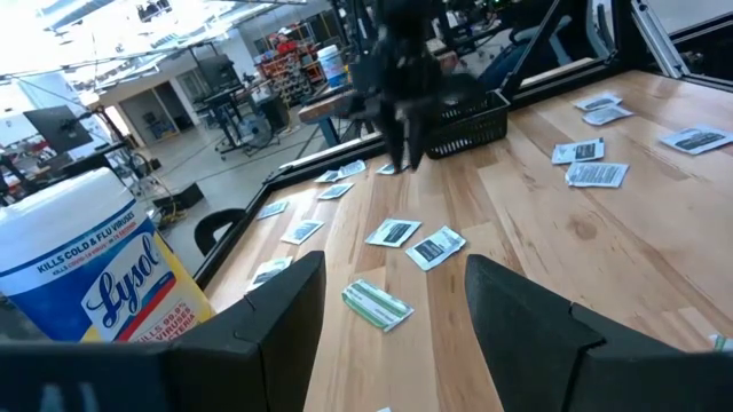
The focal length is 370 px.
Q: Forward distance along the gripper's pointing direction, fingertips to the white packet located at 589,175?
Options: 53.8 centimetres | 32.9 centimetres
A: 32.9 centimetres
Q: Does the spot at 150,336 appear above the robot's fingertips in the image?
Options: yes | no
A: no
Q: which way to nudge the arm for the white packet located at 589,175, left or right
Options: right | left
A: right
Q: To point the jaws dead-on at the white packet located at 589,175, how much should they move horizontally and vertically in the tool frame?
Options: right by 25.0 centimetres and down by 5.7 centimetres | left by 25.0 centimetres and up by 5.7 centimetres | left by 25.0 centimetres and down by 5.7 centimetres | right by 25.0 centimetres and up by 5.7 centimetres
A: right by 25.0 centimetres and down by 5.7 centimetres
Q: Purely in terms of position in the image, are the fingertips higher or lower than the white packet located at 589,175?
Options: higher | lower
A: lower
